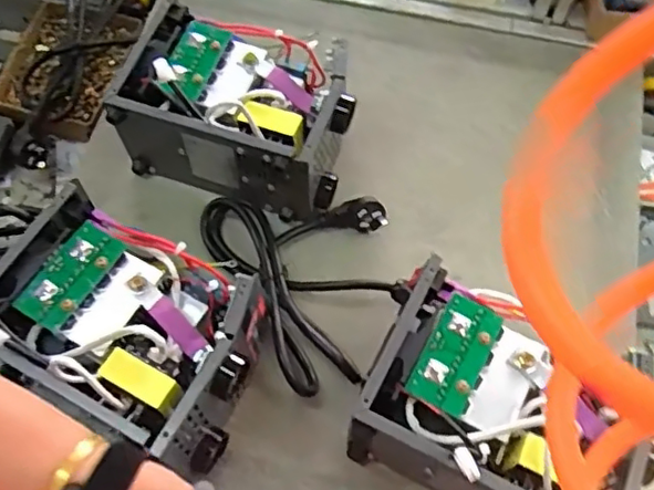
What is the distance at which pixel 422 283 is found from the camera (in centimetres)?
53.8

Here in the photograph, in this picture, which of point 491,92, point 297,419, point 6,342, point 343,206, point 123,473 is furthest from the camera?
point 491,92

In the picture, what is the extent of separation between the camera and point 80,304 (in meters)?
0.544

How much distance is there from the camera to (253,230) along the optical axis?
67.5 centimetres

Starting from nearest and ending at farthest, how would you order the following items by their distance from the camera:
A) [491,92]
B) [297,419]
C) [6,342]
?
[6,342], [297,419], [491,92]

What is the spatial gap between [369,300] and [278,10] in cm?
39.6

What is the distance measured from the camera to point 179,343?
55.0 cm

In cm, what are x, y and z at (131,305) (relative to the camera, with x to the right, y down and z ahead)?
(-16.1, 5.0, 55.2)

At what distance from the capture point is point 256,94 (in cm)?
63.3

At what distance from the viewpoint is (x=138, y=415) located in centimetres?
50.2

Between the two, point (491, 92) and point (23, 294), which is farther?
point (491, 92)

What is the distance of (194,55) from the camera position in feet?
2.161

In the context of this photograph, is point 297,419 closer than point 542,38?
Yes

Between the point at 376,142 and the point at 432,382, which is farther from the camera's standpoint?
the point at 376,142

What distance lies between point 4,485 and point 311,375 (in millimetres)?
295

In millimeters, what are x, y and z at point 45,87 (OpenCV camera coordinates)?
(-340, -190, 811)

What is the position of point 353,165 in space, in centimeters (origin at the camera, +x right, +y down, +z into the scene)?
(2.8, -8.4, 70.2)

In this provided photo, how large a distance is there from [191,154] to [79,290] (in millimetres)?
173

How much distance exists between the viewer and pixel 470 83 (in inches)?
30.11

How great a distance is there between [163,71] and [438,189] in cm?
29.7

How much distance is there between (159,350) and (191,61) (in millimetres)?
292

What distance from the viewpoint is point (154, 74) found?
62.8cm

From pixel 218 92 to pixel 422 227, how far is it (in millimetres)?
241
